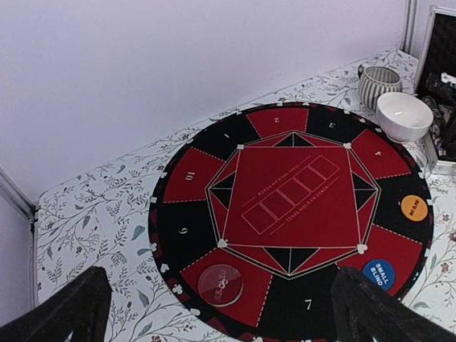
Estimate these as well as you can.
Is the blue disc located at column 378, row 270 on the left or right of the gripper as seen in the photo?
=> Right
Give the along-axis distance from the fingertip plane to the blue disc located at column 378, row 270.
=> 14.1 cm
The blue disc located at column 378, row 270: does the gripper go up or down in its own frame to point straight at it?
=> Down
